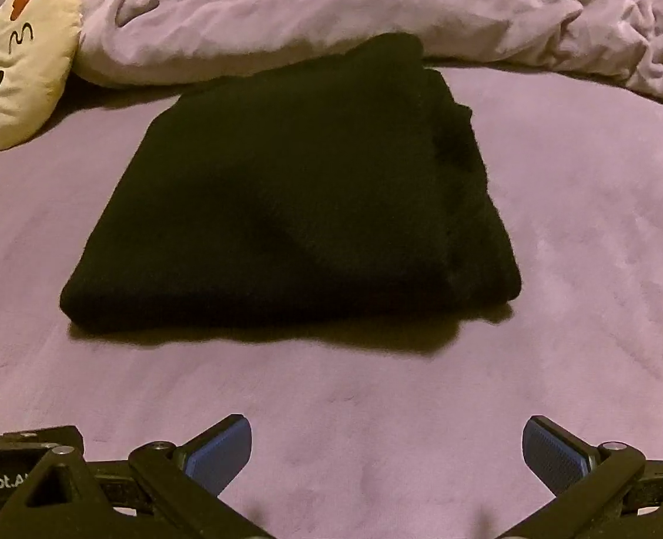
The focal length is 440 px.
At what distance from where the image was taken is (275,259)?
235mm

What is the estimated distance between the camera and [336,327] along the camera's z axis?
250 mm

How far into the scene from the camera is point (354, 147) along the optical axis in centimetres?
27.0

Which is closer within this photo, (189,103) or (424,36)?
(189,103)

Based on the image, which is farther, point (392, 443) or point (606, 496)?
point (392, 443)

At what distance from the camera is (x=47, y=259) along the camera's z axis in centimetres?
32.4

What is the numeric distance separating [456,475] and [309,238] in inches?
5.55

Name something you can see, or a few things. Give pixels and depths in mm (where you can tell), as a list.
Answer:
- folded black knit garment (292,201): 244 mm
- rumpled mauve duvet (379,7): 464 mm
- mauve plush bed cover (643,302): 242 mm
- cream round-faced plush toy (21,66)

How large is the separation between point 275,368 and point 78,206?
0.28 meters

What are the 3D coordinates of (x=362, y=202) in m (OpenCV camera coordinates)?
(0.017, -0.037, 0.241)

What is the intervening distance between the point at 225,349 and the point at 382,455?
107mm

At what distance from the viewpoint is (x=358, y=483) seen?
188 mm

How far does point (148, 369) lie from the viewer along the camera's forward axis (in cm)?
23.9

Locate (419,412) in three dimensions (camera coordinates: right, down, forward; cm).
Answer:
(4.4, 7.2, 21.1)

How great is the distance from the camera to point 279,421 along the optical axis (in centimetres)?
21.3

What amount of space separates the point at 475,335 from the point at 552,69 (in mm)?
461

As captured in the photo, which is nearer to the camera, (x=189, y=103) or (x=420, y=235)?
(x=420, y=235)

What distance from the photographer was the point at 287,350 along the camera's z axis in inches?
9.52
